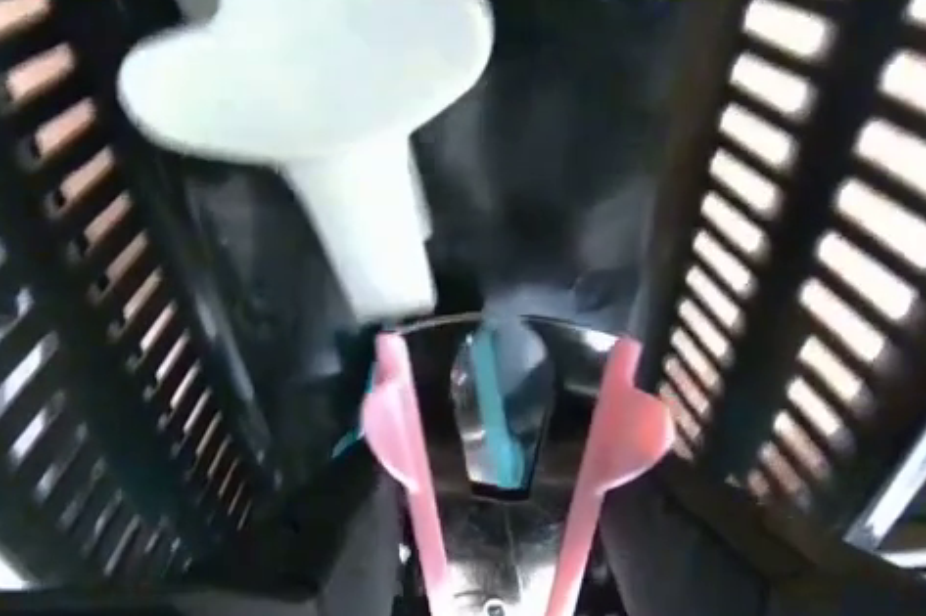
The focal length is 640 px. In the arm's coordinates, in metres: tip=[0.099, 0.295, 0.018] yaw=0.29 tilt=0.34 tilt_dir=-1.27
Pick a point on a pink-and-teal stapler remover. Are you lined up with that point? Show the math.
Pink-and-teal stapler remover: at (498, 474)
Where the gripper would land: (507, 445)
Gap right in the image ≈ -0.003 m
Gap up in the image ≈ 0.010 m, ignoring height (the point only appears below the landing spot because of the viewpoint)
Image right, in the arm's axes = (cos(yaw), sin(yaw)) = (cos(0.29), sin(0.29)) = (0.958, 0.286)
Image up, in the arm's axes = (-sin(yaw), cos(yaw)) = (-0.286, 0.958)
Move = gap right × image right + gap up × image up = -0.003 × (0.958, 0.286) + 0.010 × (-0.286, 0.958) = (-0.006, 0.009) m
Goal = tip + move = (0.099, 0.295) + (-0.006, 0.009) = (0.093, 0.304) m
Distance to move = √((-0.006)² + 0.009²) = 0.011 m
Lined up (within 0.02 m)? 0.011 < 0.02, so yes
